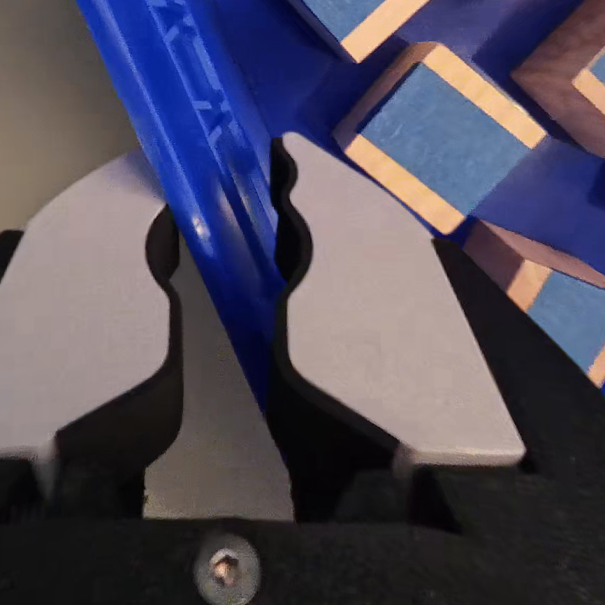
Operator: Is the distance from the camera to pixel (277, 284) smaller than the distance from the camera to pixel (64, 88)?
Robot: yep
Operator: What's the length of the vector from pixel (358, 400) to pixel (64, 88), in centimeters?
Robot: 16.3
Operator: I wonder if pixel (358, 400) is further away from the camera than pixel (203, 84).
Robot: nope
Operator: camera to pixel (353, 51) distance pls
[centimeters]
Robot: 14.0
